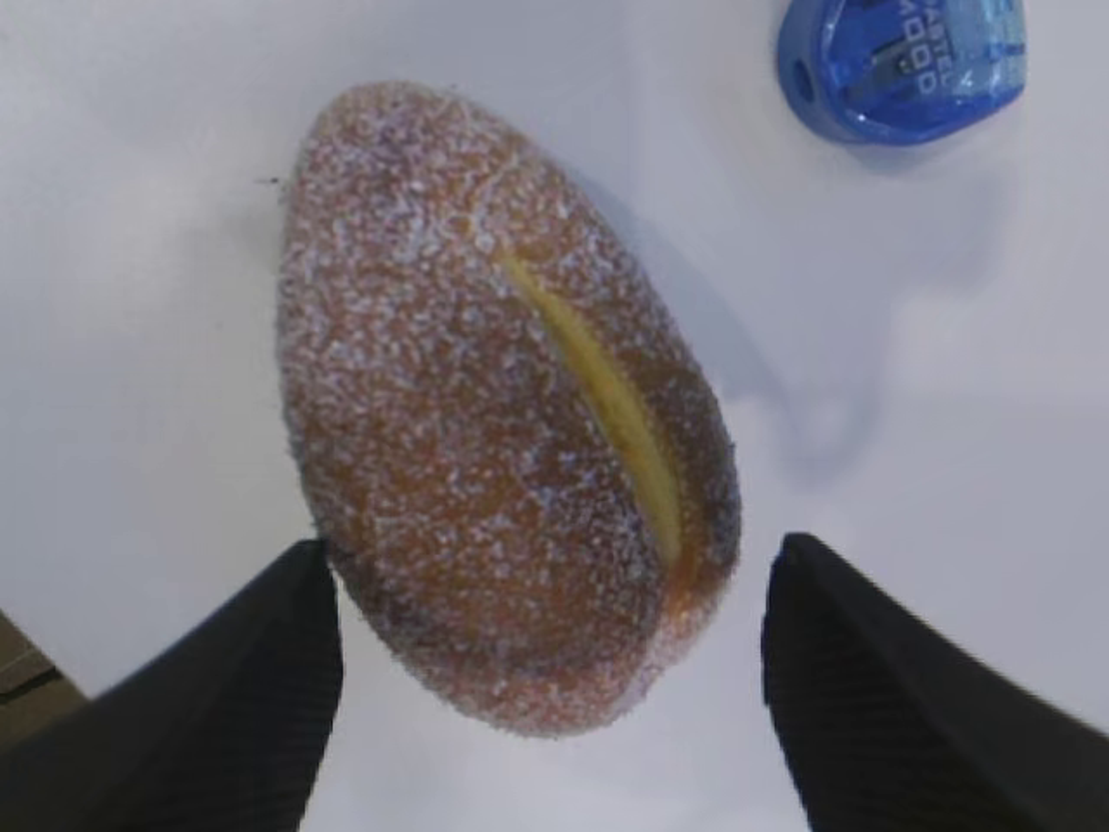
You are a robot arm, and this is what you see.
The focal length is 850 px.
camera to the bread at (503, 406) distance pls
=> 11.0 centimeters
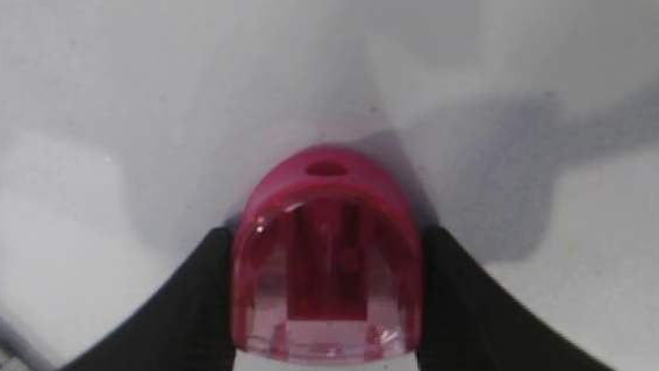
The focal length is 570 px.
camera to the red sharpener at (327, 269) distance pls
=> 10.4 centimeters
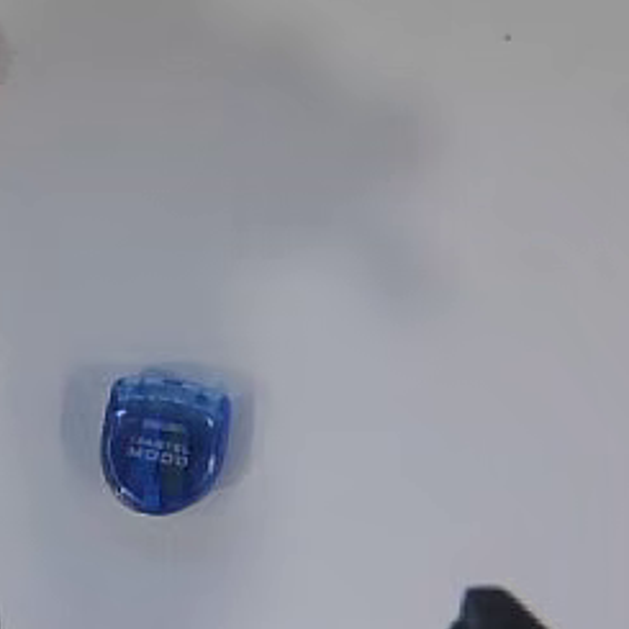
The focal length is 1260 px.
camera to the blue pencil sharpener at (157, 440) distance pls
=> 37.1 centimeters
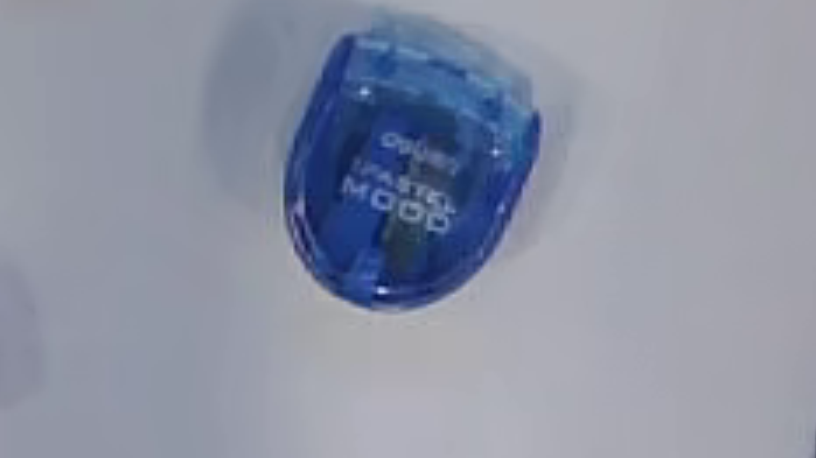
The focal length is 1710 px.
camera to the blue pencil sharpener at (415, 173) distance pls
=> 26.7 centimeters
